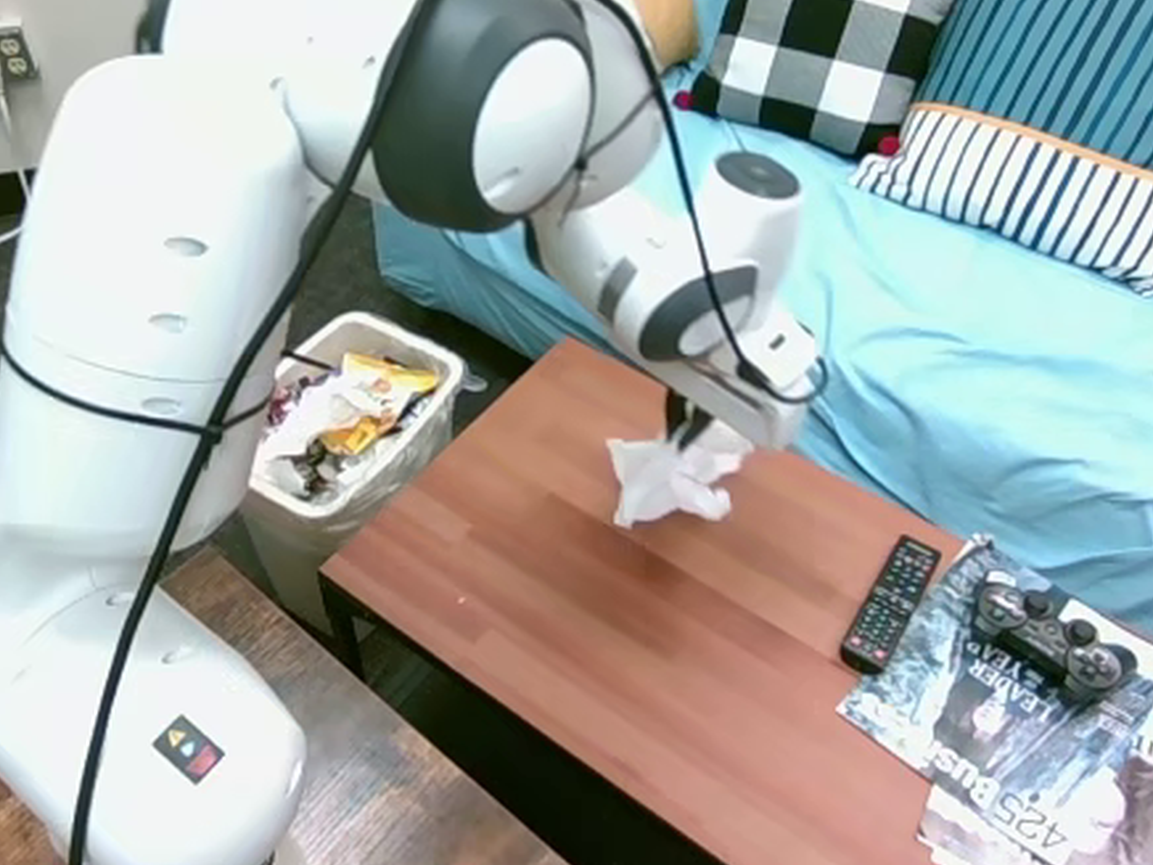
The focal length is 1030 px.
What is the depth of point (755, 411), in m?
0.90
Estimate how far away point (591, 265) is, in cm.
78.8
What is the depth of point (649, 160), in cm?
57.9
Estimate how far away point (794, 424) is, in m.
0.90
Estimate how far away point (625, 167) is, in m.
0.57
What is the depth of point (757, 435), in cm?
91.6
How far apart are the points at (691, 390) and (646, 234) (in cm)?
22.2
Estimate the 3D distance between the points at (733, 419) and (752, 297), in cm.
17.3
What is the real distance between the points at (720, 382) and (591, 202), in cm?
37.3
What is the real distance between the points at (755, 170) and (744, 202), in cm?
3.3
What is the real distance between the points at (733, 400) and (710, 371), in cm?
3.3
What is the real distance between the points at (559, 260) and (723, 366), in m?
0.18
